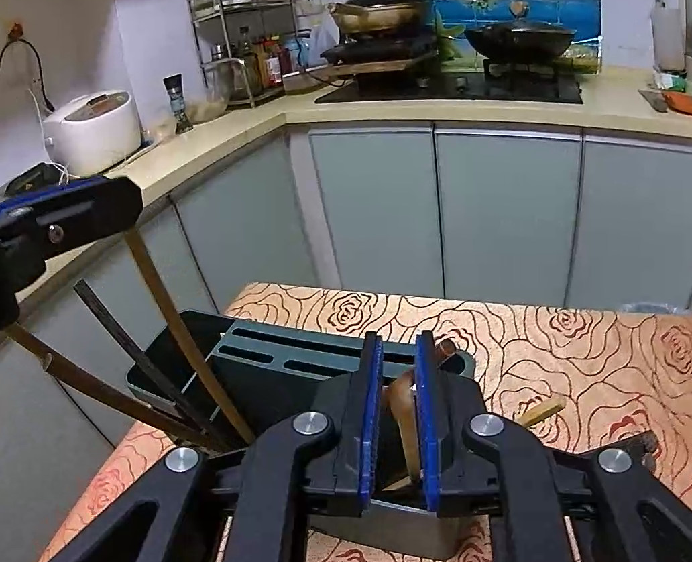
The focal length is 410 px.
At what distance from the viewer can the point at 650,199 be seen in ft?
2.533

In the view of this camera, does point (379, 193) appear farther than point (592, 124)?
Yes

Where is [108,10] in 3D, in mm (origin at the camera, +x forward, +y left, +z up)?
(889, 750, 773)

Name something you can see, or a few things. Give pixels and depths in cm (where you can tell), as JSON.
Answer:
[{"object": "grey-blue utensil holder", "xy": [295, 348], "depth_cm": 23.9}, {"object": "short wooden handle", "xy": [402, 398], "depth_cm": 11.7}, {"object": "loose wooden stick", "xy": [543, 412]}, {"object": "cloth", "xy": [603, 361], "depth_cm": 36.2}]

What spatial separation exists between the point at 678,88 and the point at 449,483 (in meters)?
1.366

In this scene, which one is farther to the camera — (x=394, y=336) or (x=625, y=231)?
(x=625, y=231)

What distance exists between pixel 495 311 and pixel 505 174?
58.9 centimetres

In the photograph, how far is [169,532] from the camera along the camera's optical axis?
0.053 meters

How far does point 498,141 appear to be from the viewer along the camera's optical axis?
0.881 meters

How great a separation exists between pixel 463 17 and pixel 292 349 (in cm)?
139.5

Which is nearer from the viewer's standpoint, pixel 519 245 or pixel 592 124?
pixel 592 124

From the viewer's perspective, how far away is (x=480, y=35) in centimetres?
89.7

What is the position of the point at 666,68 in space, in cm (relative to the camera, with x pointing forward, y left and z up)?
(86.8, -98.8, 65.5)

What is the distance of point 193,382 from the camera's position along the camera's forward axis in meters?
0.231

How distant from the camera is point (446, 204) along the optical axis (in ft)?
3.439

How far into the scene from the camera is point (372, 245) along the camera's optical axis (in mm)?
1246

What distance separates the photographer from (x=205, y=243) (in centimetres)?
94.8

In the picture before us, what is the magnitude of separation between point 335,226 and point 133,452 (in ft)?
3.223
